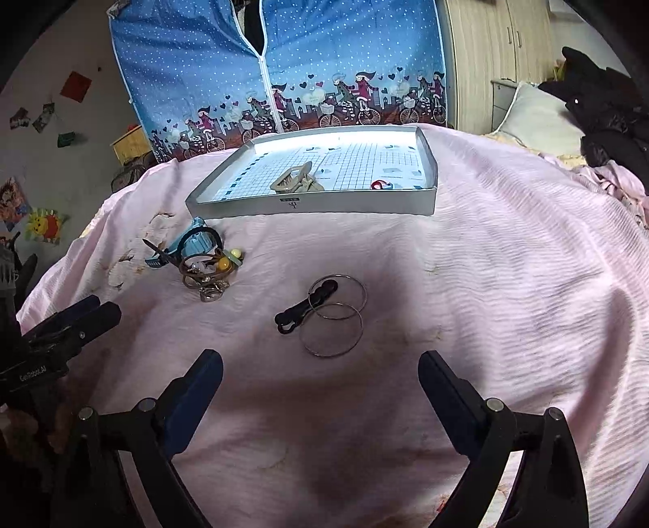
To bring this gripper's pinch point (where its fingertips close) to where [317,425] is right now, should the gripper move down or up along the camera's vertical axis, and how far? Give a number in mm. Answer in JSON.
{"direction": "down", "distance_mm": 44}

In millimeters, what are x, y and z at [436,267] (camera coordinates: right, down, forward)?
(97, -14, 192)

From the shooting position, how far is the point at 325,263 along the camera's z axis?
219 millimetres

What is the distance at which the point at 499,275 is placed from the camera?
17.0 cm

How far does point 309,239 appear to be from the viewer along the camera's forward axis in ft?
0.818

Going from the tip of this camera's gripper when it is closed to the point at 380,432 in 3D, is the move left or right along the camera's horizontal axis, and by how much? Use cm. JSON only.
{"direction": "right", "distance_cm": 3.1}

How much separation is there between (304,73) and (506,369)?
43.99 inches

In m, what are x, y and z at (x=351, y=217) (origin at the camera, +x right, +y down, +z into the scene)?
(0.034, -0.071, 0.262)

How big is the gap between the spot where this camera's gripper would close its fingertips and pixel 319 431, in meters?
0.047

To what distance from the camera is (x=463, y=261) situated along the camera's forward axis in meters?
0.191

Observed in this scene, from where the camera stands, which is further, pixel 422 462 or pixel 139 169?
pixel 139 169

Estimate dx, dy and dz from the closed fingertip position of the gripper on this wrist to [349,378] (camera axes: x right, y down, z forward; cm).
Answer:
(1.6, 2.1, 1.3)

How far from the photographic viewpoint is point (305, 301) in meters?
0.190

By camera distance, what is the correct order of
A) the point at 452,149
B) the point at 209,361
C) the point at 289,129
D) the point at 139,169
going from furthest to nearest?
the point at 139,169, the point at 289,129, the point at 452,149, the point at 209,361

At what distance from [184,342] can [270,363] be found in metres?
0.083

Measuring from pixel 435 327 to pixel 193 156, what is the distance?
53.03 inches

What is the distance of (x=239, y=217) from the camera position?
0.314 meters

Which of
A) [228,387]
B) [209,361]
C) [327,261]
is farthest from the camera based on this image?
[327,261]

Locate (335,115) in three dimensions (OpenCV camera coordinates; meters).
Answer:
(0.063, -0.715, 0.890)

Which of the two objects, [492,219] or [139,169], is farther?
[139,169]

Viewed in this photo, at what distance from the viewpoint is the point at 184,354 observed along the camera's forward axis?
0.174m

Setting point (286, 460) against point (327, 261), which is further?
point (327, 261)

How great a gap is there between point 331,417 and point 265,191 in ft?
1.047

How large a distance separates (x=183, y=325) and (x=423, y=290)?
8.00 inches

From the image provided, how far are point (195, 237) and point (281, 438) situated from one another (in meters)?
0.239

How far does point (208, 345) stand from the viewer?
17.7 cm

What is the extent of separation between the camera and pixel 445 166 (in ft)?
0.977
